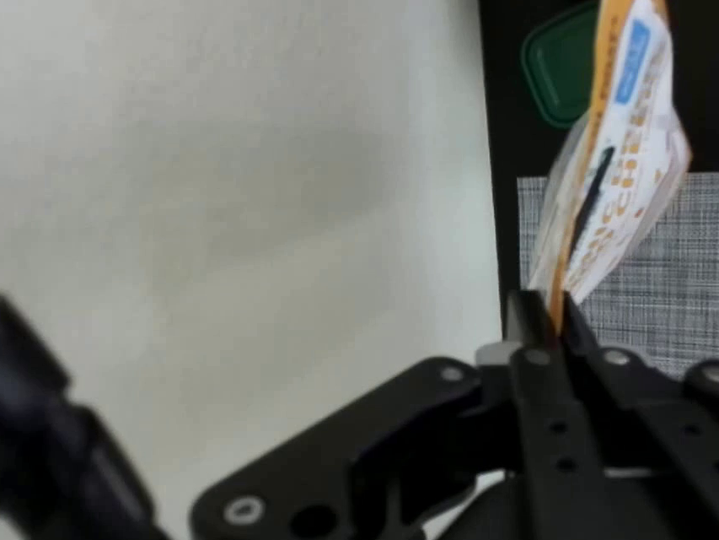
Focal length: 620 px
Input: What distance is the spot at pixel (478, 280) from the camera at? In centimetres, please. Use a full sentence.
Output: From the viewpoint of this photo, the spot at pixel (478, 280) is 57.0 centimetres away.
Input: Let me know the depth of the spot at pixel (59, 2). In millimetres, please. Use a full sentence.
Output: From the viewpoint of this photo, the spot at pixel (59, 2) is 257 millimetres away.
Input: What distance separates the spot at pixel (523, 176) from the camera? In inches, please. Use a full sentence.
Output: Looking through the camera, the spot at pixel (523, 176) is about 22.0 inches away.
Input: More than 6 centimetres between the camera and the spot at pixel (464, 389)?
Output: Yes
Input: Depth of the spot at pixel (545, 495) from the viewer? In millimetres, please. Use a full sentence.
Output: The z-distance from the camera to the spot at pixel (545, 495) is 78 millimetres.
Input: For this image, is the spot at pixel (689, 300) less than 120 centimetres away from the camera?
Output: Yes
